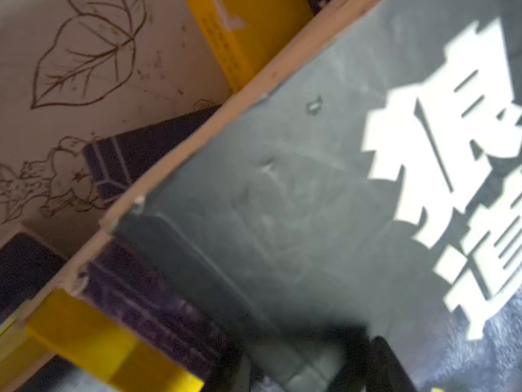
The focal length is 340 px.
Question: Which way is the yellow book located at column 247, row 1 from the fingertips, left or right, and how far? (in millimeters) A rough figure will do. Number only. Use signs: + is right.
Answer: -17

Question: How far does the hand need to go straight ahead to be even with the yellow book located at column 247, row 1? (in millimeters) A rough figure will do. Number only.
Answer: 55

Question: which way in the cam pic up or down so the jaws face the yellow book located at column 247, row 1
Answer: up

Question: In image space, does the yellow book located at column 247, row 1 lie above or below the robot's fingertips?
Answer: above

